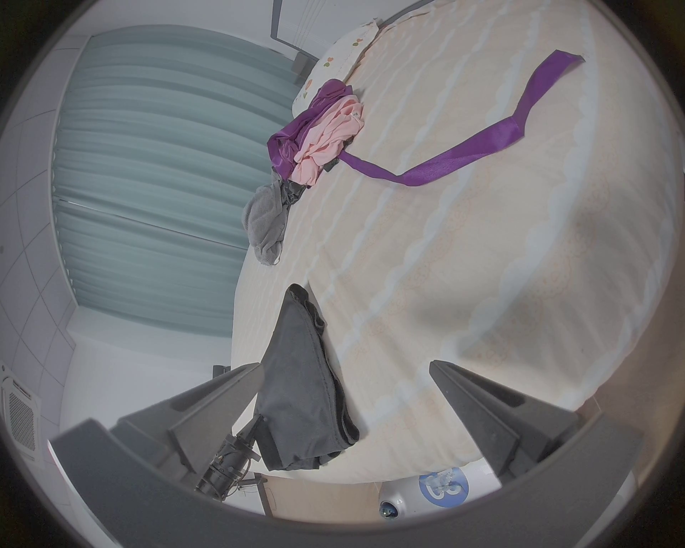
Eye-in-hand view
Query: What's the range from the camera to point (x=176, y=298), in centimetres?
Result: 173.8
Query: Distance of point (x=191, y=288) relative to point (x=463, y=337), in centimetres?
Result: 243.7
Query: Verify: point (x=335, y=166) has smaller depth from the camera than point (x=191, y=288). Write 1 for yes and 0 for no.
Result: 1
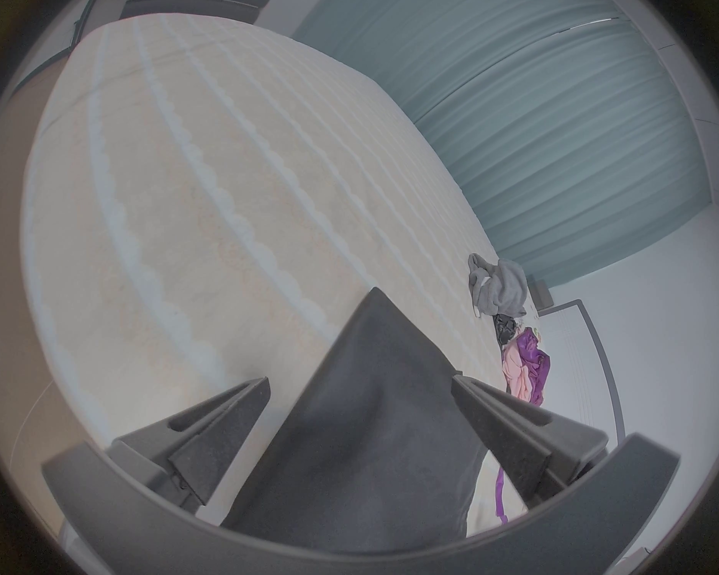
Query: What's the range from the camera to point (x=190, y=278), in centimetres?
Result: 10.2
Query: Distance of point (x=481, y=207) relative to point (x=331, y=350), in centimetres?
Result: 160.5
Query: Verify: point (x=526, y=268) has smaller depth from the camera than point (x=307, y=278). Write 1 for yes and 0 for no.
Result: 0
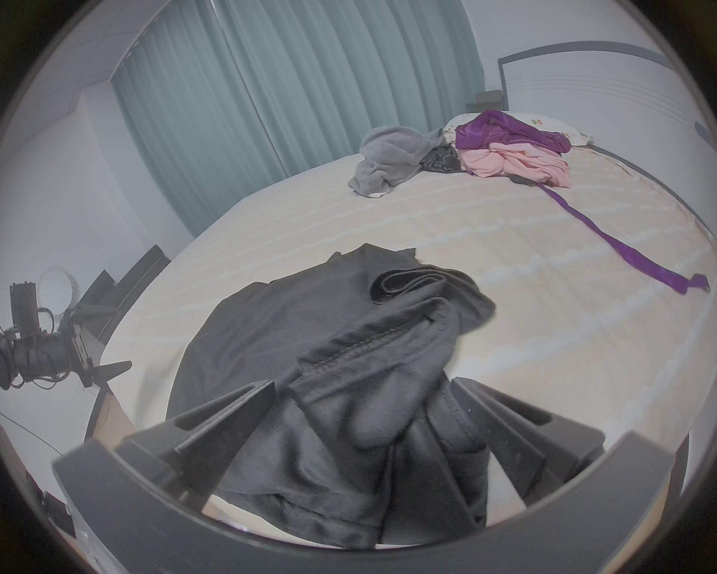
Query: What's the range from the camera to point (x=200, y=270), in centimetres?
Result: 43.7
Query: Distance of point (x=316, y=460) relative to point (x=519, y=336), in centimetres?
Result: 15.7
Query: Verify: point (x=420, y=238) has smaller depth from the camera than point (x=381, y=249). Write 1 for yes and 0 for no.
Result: 0
